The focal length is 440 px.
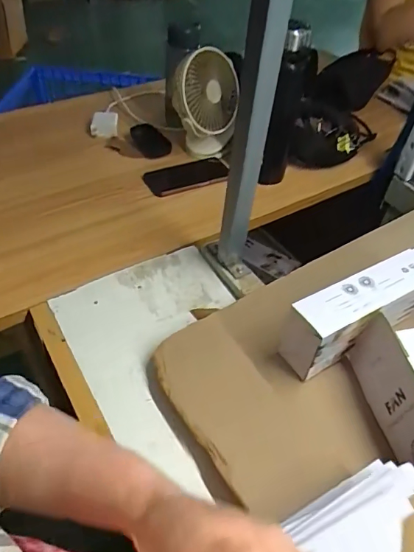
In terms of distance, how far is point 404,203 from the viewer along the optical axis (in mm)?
886

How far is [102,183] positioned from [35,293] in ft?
0.932

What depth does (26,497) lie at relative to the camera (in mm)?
289

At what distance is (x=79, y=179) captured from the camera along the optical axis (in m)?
0.843

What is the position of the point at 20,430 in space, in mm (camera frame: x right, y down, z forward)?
(-126, 104, 289)

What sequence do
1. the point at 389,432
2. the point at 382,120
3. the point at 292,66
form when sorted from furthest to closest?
the point at 382,120 → the point at 292,66 → the point at 389,432

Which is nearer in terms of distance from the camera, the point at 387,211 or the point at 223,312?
the point at 223,312

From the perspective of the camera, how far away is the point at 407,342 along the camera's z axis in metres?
0.465

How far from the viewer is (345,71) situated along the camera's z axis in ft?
3.698

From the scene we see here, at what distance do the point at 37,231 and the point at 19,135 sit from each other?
396 mm

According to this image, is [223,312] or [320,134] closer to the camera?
[223,312]

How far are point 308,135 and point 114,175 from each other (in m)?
0.396

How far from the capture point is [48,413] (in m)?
0.313

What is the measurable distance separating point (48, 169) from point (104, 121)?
0.164 metres

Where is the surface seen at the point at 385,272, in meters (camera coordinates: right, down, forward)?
(0.209, -0.004, 0.528)

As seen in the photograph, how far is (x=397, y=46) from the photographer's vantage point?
3.763ft

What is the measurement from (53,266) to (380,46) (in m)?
0.990

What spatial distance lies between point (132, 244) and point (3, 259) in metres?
0.206

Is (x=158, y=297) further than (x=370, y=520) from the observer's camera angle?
Yes

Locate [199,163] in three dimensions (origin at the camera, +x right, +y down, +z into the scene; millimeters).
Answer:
(-17, -220, 884)

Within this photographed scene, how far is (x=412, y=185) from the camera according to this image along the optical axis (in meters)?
0.846

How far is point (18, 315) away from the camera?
0.621 metres

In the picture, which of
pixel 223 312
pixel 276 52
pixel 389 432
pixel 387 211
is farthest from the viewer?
pixel 387 211
